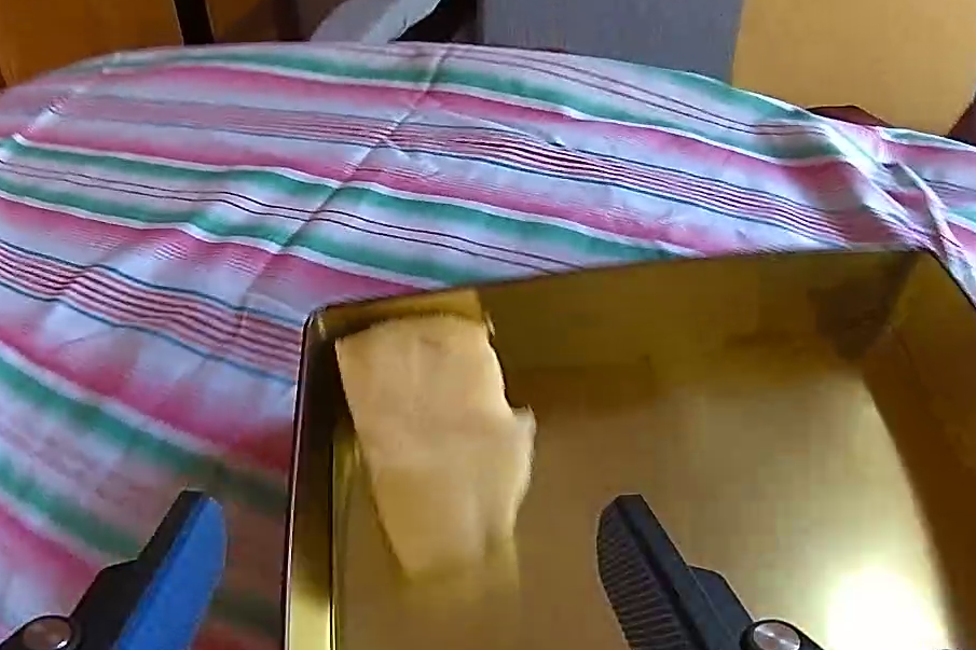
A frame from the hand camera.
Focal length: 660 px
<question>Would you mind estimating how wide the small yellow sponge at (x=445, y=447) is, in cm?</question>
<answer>5.3 cm</answer>
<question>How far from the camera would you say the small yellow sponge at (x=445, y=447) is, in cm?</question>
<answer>19.1 cm</answer>
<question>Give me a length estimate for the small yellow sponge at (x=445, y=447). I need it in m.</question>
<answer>0.088 m</answer>
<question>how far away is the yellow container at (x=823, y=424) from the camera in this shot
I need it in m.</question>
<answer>0.236 m</answer>
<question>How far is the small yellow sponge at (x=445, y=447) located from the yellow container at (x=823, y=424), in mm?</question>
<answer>168 mm</answer>
